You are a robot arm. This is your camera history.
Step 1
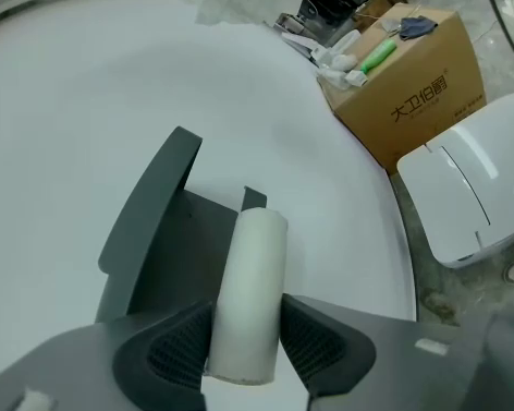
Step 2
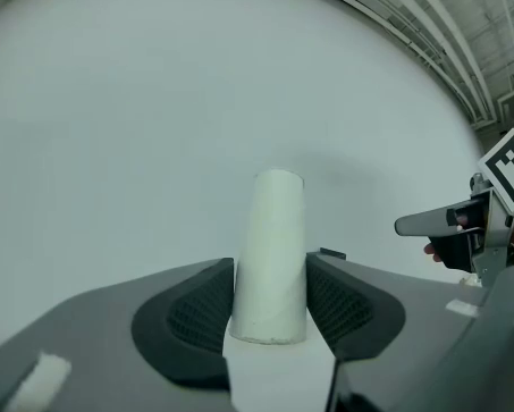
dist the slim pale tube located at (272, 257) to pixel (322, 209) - 33.4 centimeters.
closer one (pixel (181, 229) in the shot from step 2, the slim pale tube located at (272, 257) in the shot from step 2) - The slim pale tube located at (272, 257) in the shot from step 2.
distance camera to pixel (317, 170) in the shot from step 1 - 38.9 centimeters.
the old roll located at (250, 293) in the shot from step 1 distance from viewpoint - 8.4 centimeters.
